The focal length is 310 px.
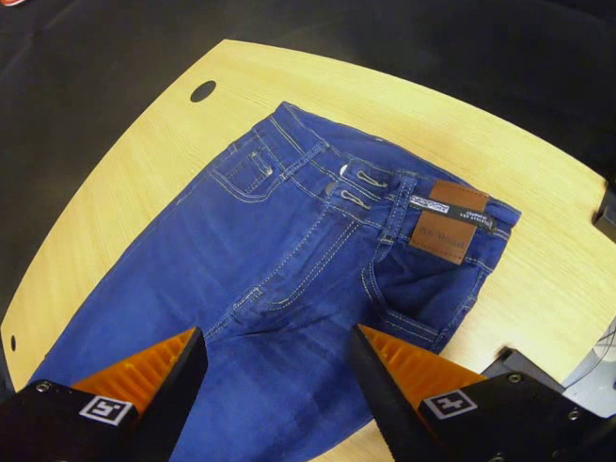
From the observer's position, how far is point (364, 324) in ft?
0.701

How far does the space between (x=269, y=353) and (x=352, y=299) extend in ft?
0.280

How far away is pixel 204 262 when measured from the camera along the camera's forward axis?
29.8cm

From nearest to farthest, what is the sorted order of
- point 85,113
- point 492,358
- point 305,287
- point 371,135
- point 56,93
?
point 492,358, point 305,287, point 371,135, point 56,93, point 85,113

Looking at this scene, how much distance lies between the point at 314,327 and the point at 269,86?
1.199 feet

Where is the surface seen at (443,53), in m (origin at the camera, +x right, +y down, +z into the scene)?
(0.358, -0.481, 0.572)

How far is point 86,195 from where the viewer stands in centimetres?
50.2

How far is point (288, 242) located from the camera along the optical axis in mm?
265

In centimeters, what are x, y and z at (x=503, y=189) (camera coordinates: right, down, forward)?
(16.7, -3.4, 21.5)

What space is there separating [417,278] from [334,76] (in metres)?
0.300

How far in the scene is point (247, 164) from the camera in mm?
327

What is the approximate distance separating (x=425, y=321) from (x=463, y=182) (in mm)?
131

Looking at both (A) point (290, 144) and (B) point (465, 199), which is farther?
(A) point (290, 144)

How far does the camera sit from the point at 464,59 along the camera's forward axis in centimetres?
56.6

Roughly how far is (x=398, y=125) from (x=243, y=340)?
274 mm

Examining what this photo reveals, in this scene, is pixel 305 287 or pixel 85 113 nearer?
pixel 305 287

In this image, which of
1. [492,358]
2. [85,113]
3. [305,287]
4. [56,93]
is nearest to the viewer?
[492,358]

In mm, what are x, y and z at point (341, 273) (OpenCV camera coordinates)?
(27, 38, 233)

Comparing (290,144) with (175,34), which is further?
(175,34)

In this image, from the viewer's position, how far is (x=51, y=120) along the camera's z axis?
0.378 m

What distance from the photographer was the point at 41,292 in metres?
0.460

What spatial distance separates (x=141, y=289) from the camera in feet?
1.057

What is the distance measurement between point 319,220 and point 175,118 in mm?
380
